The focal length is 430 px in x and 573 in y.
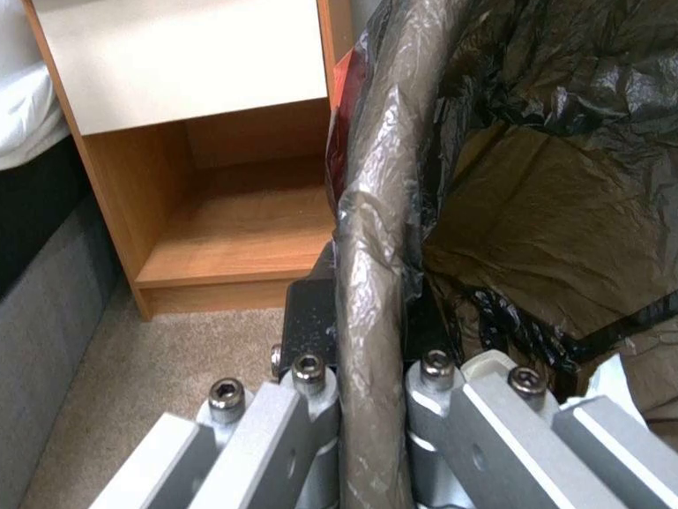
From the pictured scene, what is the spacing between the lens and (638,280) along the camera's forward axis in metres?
0.221

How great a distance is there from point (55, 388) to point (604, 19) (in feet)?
2.309

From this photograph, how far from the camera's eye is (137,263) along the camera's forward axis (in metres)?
0.706

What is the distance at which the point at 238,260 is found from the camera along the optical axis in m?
0.704

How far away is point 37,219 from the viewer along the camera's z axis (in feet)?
1.855

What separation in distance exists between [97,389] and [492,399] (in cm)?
70.3

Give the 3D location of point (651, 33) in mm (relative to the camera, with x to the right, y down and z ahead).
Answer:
(127, -67, 178)

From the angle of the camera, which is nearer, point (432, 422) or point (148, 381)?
point (432, 422)

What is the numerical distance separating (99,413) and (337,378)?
64.2cm

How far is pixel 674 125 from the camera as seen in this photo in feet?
0.637

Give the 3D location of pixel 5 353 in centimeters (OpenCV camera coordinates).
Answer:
(-41.1, 9.2, 51.0)

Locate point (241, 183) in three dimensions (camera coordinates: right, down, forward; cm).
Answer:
(-19.6, -10.5, 85.2)

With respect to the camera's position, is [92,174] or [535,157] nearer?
[535,157]

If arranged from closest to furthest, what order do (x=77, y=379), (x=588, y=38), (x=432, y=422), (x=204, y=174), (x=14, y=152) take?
(x=432, y=422)
(x=588, y=38)
(x=14, y=152)
(x=77, y=379)
(x=204, y=174)

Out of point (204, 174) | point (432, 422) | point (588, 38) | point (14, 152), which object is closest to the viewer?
point (432, 422)

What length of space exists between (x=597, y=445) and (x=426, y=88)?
0.226 ft

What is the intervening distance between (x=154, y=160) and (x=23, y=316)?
11.70 inches

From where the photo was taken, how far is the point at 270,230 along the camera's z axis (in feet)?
2.449

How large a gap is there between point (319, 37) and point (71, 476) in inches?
20.90

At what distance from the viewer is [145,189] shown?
0.732 meters

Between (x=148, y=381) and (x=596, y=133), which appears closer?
(x=596, y=133)

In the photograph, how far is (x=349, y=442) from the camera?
0.308 feet

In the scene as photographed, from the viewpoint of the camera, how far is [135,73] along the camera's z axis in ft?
1.780
